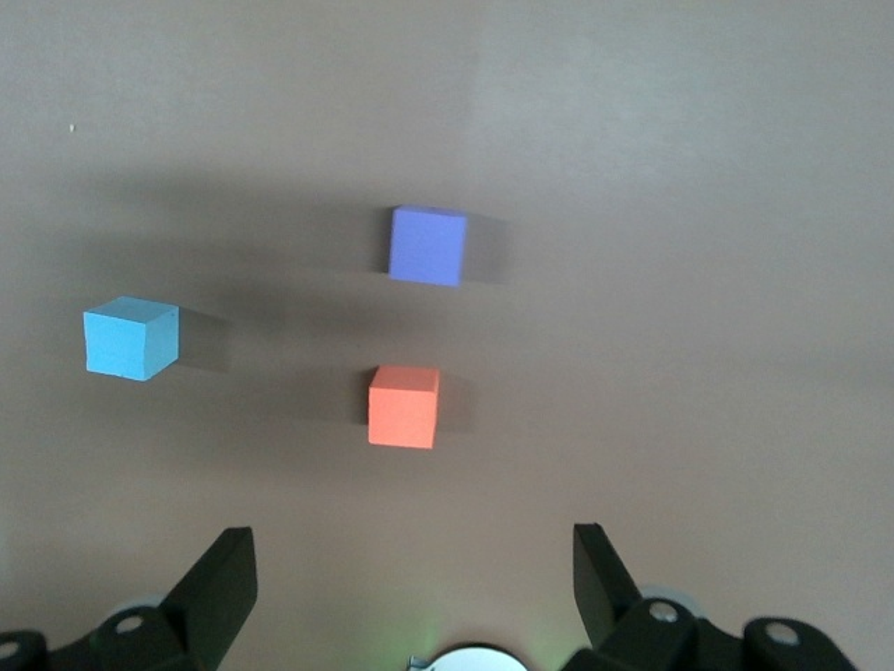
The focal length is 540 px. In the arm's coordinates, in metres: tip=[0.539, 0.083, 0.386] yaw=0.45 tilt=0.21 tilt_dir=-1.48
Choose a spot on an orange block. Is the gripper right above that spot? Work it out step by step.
Orange block: pixel (401, 392)
Going straight down, the gripper lands at: (465, 276)
Gap right in the picture ≈ -0.057 m
Gap up in the picture ≈ -0.099 m
Picture right, in the arm's axes = (cos(yaw), sin(yaw)) = (cos(0.45), sin(0.45)) = (0.900, 0.435)
Picture up, in the arm's axes = (-sin(yaw), cos(yaw)) = (-0.435, 0.900)
Move = gap right · picture right + gap up · picture up = -0.057 · (0.900, 0.435) + (-0.099) · (-0.435, 0.900) = (-0.008, -0.114) m
New position = tip + move = (0.539, 0.083) + (-0.008, -0.114) = (0.531, -0.031) m
Distance to move = √((-0.008)² + (-0.114)²) = 0.114 m
Lined up (within 0.02 m)? 0.114 ≥ 0.02, so no
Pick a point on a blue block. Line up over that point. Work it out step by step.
Blue block: pixel (132, 334)
Going straight down, the gripper lands at: (465, 276)
Gap right in the picture ≈ -0.310 m
Gap up in the picture ≈ -0.044 m
Picture right, in the arm's axes = (cos(yaw), sin(yaw)) = (cos(0.45), sin(0.45)) = (0.900, 0.435)
Picture up, in the arm's axes = (-sin(yaw), cos(yaw)) = (-0.435, 0.900)
Move = gap right · picture right + gap up · picture up = -0.310 · (0.900, 0.435) + (-0.044) · (-0.435, 0.900) = (-0.260, -0.174) m
New position = tip + move = (0.539, 0.083) + (-0.260, -0.174) = (0.279, -0.091) m
Distance to move = √((-0.260)² + (-0.174)²) = 0.313 m
Lined up before moving (within 0.02 m)? 0.313 ≥ 0.02, so no
